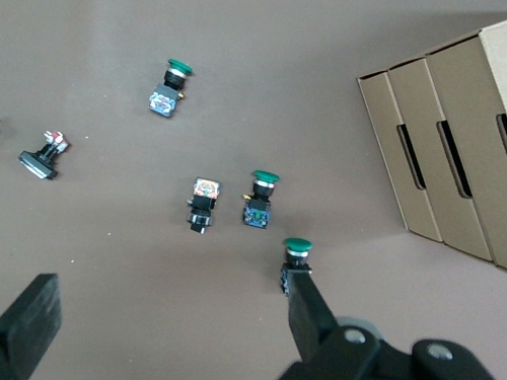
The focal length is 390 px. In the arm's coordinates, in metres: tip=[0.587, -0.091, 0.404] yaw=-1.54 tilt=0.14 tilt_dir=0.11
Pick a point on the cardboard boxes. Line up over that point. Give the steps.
Cardboard boxes: at (455, 149)
Where the gripper would land: (193, 194)
Gap right in the picture ≈ 0.287 m
Gap up in the picture ≈ 0.059 m
Picture right, in the arm's axes = (cos(yaw), sin(yaw)) = (cos(-1.54), sin(-1.54)) = (0.031, -1.000)
Picture up, in the arm's axes = (-sin(yaw), cos(yaw)) = (1.000, 0.031)
Move = gap right × picture right + gap up × picture up = 0.287 × (0.031, -1.000) + 0.059 × (1.000, 0.031) = (0.068, -0.285) m
Goal = tip + move = (0.587, -0.091) + (0.068, -0.285) = (0.655, -0.376) m
Distance to move = √(0.068² + (-0.285)²) = 0.293 m
Lined up to begin with (within 0.02 m)? 0.293 ≥ 0.02, so no
